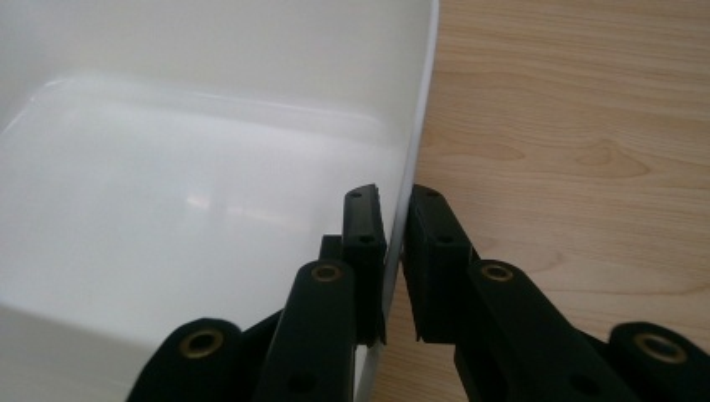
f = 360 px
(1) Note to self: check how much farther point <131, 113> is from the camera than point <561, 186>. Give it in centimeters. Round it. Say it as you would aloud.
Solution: four centimetres
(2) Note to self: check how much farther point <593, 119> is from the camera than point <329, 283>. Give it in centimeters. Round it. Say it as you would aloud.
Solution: fifteen centimetres
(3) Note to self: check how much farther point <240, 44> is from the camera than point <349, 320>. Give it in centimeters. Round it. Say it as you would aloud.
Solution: fifteen centimetres
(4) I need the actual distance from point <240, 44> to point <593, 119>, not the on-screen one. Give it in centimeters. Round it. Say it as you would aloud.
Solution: twenty-one centimetres
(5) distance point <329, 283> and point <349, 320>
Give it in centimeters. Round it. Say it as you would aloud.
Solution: one centimetre
